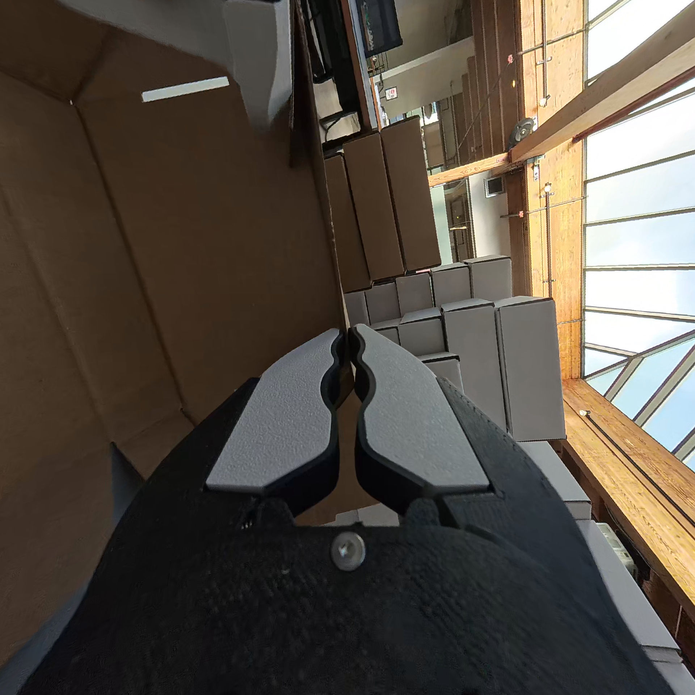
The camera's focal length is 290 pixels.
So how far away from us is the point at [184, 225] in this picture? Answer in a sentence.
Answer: The camera sees the point at [184, 225] at a depth of 0.14 m.
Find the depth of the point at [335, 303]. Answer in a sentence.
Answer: In camera coordinates, the point at [335, 303] has a depth of 0.14 m.
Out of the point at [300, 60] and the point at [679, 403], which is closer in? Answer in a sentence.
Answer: Looking at the point at [300, 60] and the point at [679, 403], the camera sits closer to the point at [300, 60].
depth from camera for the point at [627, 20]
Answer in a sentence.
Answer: Measured from the camera, the point at [627, 20] is 4.23 m away.
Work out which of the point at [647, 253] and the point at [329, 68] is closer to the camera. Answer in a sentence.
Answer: For the point at [647, 253] versus the point at [329, 68], closer to the camera is the point at [329, 68].
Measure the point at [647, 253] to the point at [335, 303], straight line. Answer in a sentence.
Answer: Measured point to point, the point at [647, 253] and the point at [335, 303] are 7.08 m apart.
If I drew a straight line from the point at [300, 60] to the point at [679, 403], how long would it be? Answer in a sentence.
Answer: The vector from the point at [300, 60] to the point at [679, 403] has a length of 6.99 m.
